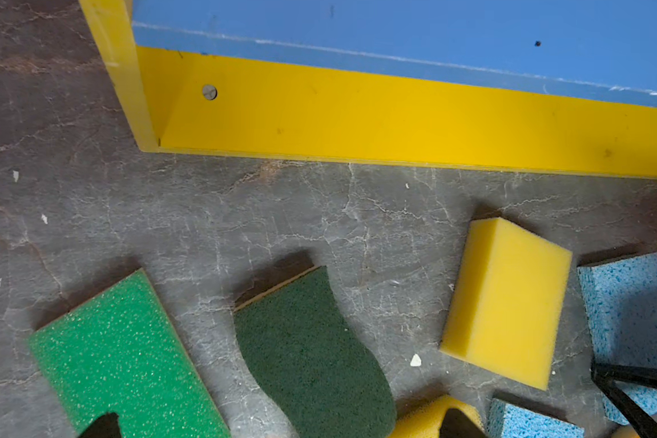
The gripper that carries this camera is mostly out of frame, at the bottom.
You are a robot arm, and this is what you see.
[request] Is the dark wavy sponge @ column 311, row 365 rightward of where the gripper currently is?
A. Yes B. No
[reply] A
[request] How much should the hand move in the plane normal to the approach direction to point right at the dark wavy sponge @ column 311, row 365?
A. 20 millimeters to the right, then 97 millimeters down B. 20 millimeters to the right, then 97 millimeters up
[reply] A
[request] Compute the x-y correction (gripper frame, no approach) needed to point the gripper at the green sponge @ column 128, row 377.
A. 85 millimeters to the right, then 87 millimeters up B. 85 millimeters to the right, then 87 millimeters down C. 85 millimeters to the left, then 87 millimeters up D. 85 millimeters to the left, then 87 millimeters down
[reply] D
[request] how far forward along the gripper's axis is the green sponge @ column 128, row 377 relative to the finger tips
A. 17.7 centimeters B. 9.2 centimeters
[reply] B
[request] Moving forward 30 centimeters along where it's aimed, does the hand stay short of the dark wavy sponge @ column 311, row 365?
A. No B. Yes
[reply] A
